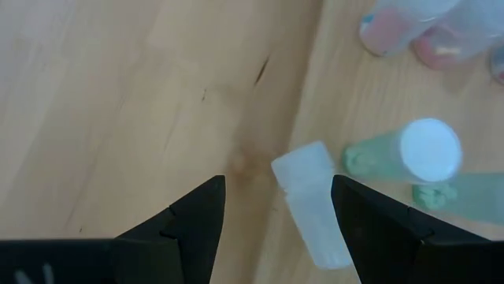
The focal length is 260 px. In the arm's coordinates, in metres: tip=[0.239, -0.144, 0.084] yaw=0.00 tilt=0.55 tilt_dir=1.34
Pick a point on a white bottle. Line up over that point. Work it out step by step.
White bottle: at (303, 169)
Where the gripper would land: (251, 190)
Offset right in the image ≈ 0.026 m
Offset up in the image ≈ 0.012 m
Image right, in the arm's axes = (cos(yaw), sin(yaw)) = (cos(0.00), sin(0.00)) = (1.000, 0.000)
Image up, in the arm's axes = (-sin(yaw), cos(yaw)) = (0.000, 1.000)
Move = offset right * image right + offset up * image up = 0.026 * (1.000, 0.000) + 0.012 * (0.000, 1.000) = (0.026, 0.012) m
New position = tip + move = (0.239, -0.144) + (0.026, 0.012) = (0.265, -0.132) m
Distance to move = sqrt(0.026^2 + 0.012^2) = 0.029 m
Lined up before the move (within 0.02 m)? 0.029 >= 0.02, so no
